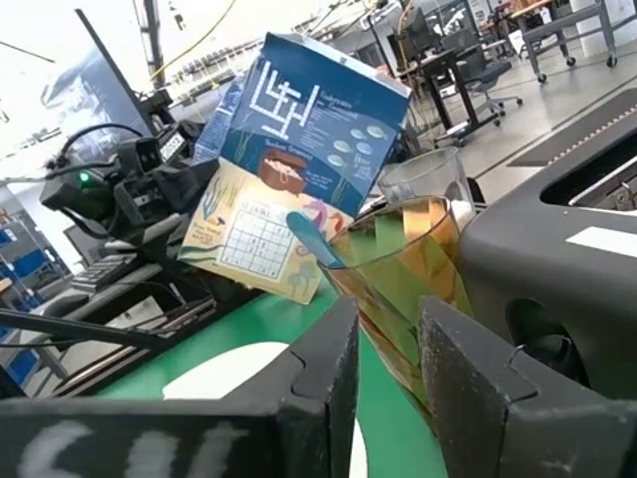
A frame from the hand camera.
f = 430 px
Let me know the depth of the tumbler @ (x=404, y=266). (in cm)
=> It's about 23.4 cm away.
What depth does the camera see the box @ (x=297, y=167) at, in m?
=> About 0.545 m from the camera.
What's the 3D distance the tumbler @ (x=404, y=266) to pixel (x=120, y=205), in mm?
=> ~447 mm
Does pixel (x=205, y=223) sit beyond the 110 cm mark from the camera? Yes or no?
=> No.
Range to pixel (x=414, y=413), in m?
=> Depth: 0.352 m.
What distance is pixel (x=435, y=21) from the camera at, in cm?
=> It's 401.2 cm away.
